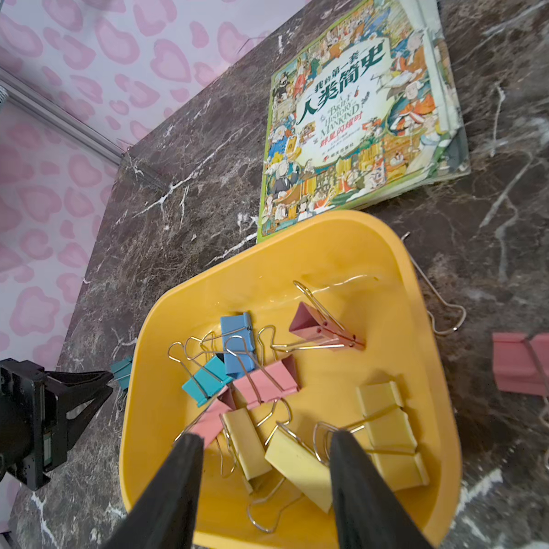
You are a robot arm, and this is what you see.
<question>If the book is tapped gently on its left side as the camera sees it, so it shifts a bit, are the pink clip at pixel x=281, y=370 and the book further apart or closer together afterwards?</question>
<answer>Further apart</answer>
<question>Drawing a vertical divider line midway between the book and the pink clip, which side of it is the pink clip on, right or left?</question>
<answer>Left</answer>
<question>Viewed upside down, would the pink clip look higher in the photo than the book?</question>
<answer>Yes</answer>
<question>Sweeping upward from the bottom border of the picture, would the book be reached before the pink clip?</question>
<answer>No</answer>
